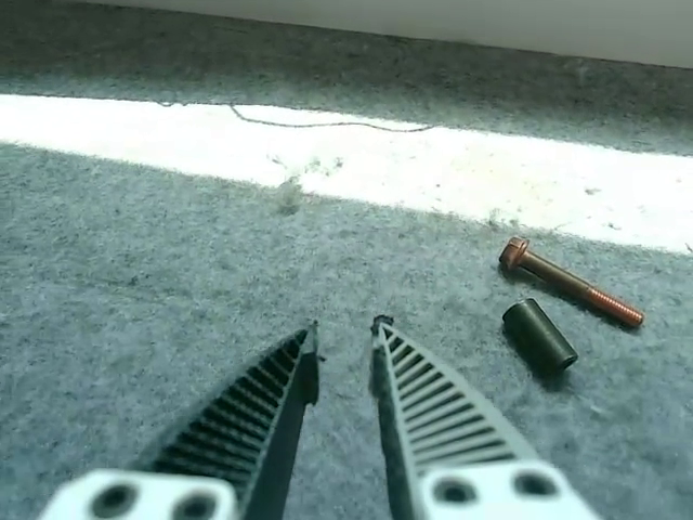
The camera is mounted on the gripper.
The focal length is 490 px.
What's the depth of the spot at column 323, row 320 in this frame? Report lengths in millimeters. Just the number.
244
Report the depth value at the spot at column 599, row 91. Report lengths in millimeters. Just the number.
387
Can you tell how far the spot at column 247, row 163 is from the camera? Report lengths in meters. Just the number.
0.316
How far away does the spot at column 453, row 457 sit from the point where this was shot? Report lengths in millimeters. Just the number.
83
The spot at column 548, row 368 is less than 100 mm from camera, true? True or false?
False.
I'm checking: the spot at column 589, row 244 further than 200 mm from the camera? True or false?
True.
